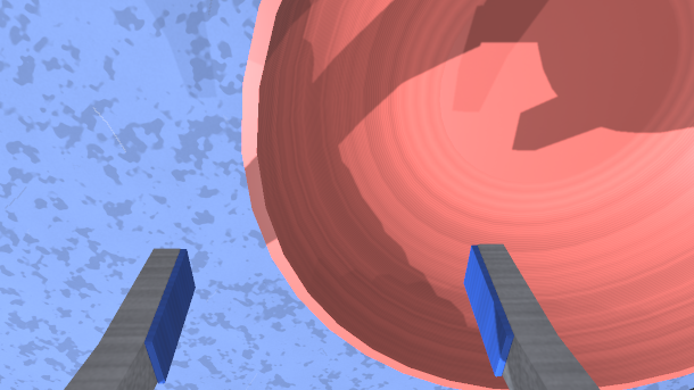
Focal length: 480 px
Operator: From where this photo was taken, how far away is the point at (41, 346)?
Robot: approximately 19.8 cm
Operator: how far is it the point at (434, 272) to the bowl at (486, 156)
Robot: approximately 4.0 cm
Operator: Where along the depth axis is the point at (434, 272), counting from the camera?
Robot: approximately 15.1 cm
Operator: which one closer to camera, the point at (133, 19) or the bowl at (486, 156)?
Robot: the point at (133, 19)
